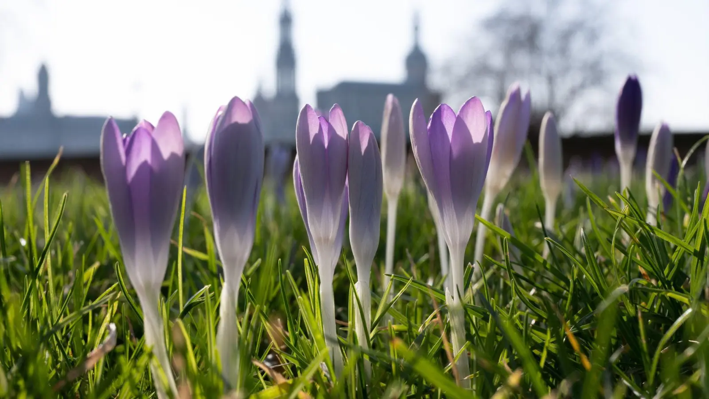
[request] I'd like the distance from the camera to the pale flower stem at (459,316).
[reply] About 0.207m
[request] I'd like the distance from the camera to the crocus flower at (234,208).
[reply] About 0.190m
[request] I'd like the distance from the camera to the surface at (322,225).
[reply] About 0.213m
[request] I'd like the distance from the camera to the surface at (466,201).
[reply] About 0.214m
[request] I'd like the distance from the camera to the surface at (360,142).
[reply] About 0.209m
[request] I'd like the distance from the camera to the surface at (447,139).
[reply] About 0.209m
